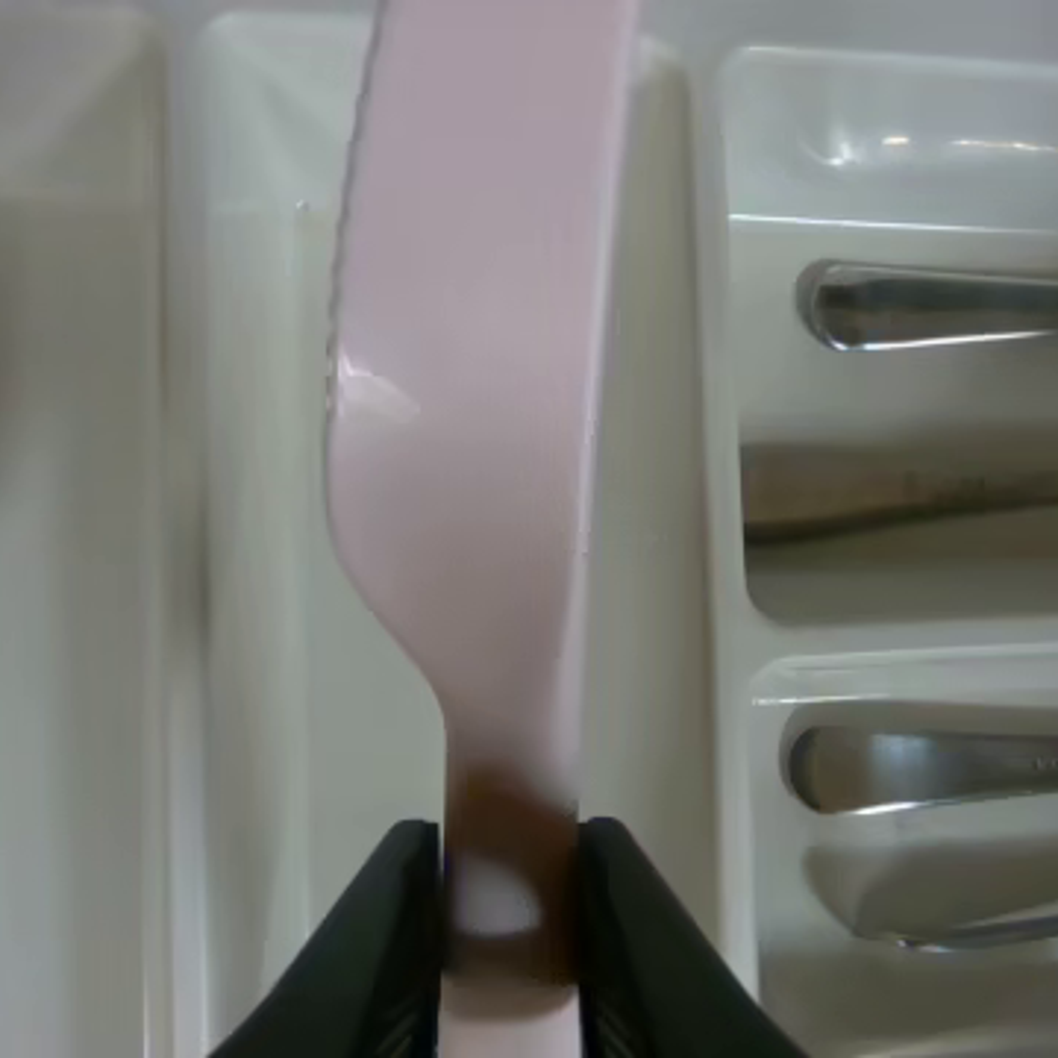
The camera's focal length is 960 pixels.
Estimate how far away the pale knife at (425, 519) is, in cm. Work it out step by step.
Real size ≈ 2.2 cm
Endpoints: (331, 514), (589, 529)
Apparent size = √((589 - 331)² + (529 - 514)²) = 258 px
Depth = focal length · real size / apparent size = 960 · 2.2 / 258 = 8.2 cm
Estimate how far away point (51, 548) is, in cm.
17.9
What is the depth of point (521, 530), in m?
0.081
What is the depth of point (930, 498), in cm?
20.4
